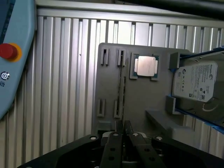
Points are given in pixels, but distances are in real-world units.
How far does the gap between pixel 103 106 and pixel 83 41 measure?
155mm

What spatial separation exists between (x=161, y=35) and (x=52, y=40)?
0.807 feet

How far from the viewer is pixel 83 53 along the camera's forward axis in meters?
0.31

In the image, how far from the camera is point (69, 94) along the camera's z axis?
0.32 m

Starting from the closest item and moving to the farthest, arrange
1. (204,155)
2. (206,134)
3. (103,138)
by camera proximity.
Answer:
(204,155) < (103,138) < (206,134)

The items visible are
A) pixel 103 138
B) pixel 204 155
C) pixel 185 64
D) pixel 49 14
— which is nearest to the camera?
pixel 204 155

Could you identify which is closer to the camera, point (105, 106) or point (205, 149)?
point (105, 106)

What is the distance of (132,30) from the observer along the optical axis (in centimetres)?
31.2

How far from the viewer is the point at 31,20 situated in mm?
269

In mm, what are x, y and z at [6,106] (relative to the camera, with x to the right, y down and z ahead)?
(-219, 44, 284)

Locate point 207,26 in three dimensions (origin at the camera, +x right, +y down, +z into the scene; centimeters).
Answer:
(22.1, -13.5, 31.4)

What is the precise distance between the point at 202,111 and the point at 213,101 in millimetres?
27

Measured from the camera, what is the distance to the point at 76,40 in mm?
311

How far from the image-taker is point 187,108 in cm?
24.7

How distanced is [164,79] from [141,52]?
79 millimetres

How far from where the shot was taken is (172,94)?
0.30 m

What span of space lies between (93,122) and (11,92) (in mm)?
181

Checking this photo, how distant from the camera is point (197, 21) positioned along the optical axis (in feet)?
1.02

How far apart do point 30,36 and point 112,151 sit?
0.28 m

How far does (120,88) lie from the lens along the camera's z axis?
0.31 m

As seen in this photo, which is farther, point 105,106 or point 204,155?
point 105,106

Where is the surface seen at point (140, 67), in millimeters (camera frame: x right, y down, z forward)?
(61, -40, 294)

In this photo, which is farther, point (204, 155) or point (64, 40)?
point (64, 40)
